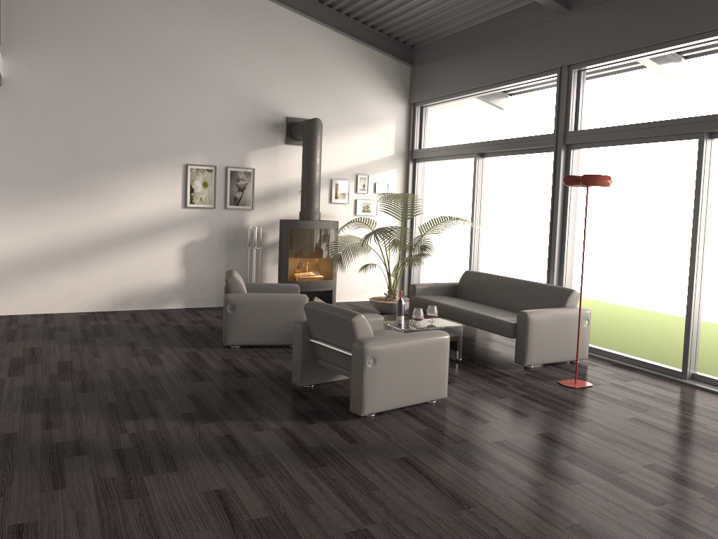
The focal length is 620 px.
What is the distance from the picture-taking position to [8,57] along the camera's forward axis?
23.7 feet

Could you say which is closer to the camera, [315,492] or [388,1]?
[315,492]

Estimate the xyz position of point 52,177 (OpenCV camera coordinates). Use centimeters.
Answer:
(-370, -82, 752)

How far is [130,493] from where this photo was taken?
307cm

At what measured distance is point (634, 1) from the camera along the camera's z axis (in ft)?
19.6

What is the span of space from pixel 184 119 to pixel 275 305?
3.32 m

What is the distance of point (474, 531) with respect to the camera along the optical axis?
284 cm

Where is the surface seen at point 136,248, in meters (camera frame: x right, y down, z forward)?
(-2.87, 0.04, 8.02)

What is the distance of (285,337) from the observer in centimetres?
625

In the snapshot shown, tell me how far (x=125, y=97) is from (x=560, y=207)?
5.45 m

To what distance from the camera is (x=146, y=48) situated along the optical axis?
7893 millimetres

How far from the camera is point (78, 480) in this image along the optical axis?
10.5 feet

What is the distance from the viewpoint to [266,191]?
8745 millimetres

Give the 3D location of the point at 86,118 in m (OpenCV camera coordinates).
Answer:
(-3.35, -1.56, 7.64)

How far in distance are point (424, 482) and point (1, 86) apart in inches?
264

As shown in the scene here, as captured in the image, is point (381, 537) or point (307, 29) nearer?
point (381, 537)

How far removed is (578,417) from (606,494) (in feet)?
4.07

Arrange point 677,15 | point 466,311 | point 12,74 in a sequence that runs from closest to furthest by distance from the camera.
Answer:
point 677,15
point 466,311
point 12,74

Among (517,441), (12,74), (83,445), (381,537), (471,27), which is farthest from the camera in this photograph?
(471,27)

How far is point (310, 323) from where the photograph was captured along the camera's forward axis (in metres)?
4.82

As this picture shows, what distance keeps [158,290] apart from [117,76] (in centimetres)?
276

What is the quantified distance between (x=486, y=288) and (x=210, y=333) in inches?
125

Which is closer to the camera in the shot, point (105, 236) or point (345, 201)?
point (105, 236)
